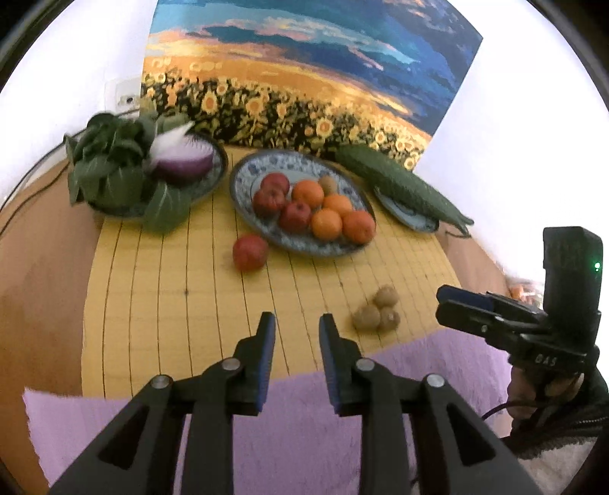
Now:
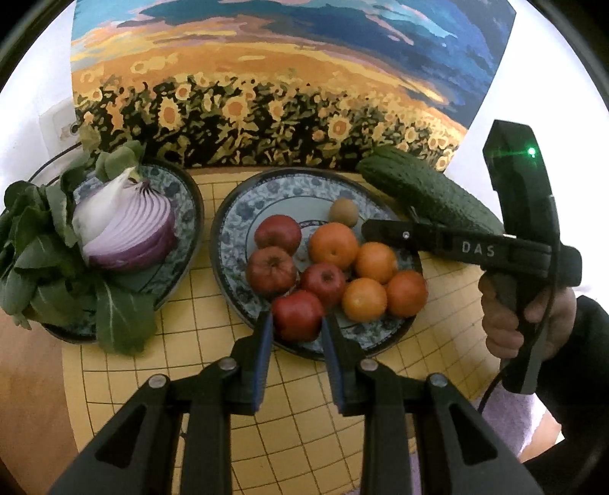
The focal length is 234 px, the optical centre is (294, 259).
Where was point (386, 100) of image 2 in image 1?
[360, 110]
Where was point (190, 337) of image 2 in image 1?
[207, 232]
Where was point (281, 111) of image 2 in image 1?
[284, 111]
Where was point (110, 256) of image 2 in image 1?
[175, 162]
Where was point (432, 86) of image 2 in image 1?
[398, 100]
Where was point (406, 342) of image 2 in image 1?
[362, 268]
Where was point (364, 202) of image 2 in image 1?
[337, 179]
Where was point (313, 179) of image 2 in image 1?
[302, 160]
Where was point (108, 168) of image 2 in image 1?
[165, 127]
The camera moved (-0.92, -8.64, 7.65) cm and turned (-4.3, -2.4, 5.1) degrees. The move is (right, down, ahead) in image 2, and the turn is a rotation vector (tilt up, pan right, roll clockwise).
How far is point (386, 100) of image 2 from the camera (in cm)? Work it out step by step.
Match in image 1: (360, 110)
Lens distortion: too large to triangulate
Estimated depth ≈ 20.0 cm
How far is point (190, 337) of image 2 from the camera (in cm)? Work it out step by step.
Match in image 1: (207, 232)
Lens distortion: too large to triangulate
Estimated depth ≈ 13.5 cm
